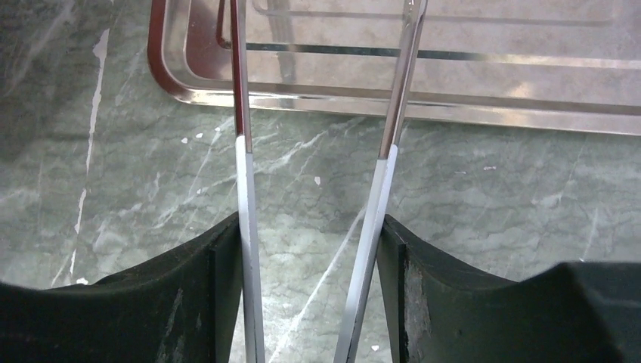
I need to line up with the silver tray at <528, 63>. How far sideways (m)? right: 0.125 m
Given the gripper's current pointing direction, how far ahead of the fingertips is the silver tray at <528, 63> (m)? 0.095 m
